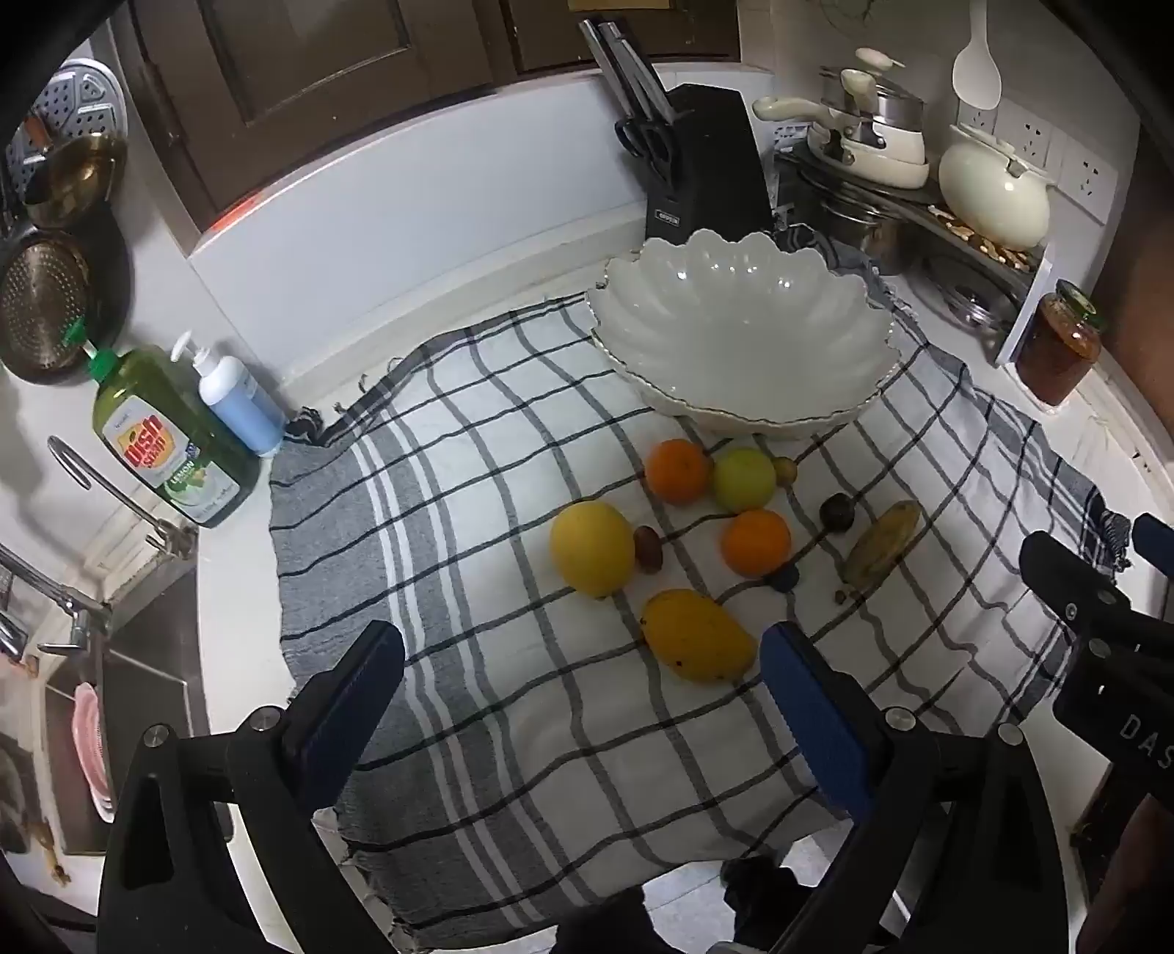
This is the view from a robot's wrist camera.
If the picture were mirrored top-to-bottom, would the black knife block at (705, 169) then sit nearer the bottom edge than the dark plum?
yes

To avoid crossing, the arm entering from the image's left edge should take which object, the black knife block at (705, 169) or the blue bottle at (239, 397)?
the blue bottle

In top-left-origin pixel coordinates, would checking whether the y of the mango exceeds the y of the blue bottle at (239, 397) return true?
yes

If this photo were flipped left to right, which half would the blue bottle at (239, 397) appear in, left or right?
right

